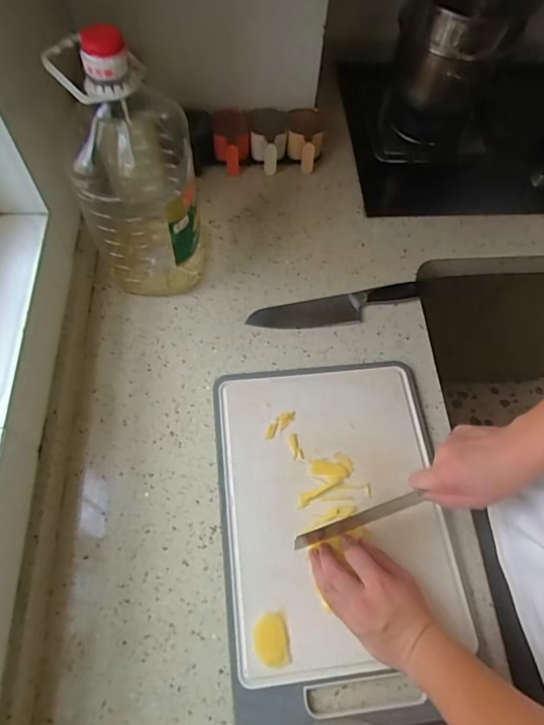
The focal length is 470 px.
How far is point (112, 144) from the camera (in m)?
0.560
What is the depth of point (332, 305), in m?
0.726
